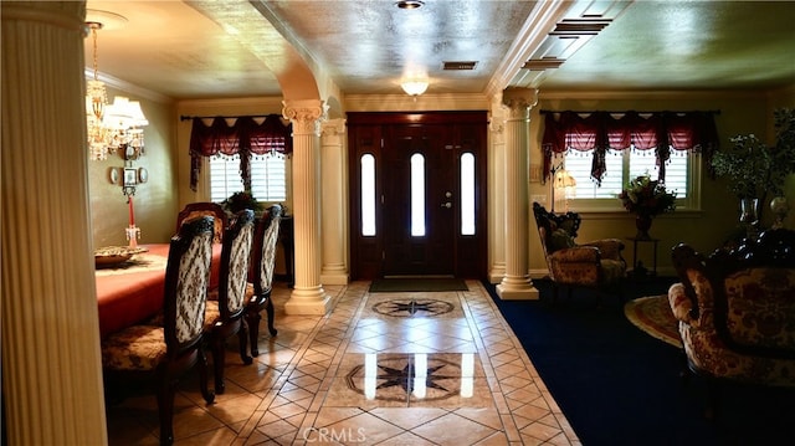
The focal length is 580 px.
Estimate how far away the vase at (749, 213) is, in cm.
664.8
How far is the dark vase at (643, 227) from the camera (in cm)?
702.0
